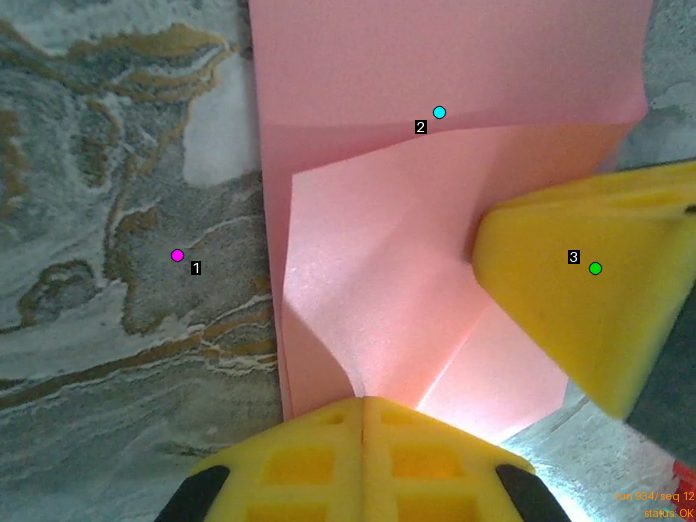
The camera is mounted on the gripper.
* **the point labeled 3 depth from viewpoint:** 6.8cm
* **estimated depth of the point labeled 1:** 6.2cm
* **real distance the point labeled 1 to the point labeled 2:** 5.1cm
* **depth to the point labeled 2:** 7.7cm
